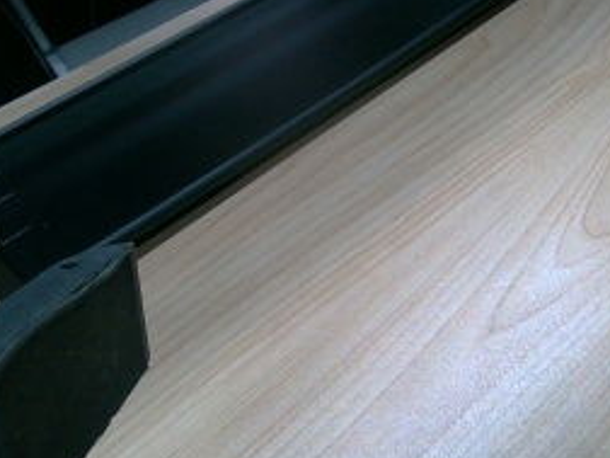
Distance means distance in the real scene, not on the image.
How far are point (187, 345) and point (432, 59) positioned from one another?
0.210 metres

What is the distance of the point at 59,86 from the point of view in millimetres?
439

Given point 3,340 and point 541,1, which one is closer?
point 3,340

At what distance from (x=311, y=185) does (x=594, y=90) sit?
5.37 inches

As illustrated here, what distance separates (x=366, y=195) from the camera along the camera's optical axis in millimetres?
225

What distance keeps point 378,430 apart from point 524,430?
1.54 inches

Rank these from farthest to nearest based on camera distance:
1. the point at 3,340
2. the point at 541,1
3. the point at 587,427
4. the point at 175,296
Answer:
the point at 541,1 > the point at 175,296 > the point at 587,427 > the point at 3,340

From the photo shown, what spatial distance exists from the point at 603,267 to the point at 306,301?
0.101m

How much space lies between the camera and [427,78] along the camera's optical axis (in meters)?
0.283

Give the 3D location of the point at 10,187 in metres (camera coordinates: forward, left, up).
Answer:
(0.310, 0.166, 0.023)

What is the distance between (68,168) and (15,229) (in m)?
0.050

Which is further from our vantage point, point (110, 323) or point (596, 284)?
point (596, 284)

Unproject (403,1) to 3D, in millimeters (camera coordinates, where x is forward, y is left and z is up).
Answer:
(344, -65, 151)

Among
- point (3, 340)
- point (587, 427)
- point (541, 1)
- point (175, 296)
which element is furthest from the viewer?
point (541, 1)

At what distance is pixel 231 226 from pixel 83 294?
159 millimetres

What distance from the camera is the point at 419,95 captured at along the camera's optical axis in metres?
0.273

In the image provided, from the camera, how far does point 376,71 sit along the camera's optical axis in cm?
28.4

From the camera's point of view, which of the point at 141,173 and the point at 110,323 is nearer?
the point at 110,323

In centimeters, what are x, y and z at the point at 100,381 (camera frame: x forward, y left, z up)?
(8.4, 3.2, -2.4)

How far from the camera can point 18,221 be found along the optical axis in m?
0.278

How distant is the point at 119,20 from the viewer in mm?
1293

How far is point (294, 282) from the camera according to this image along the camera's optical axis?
200 mm

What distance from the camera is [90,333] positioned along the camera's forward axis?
0.081 meters
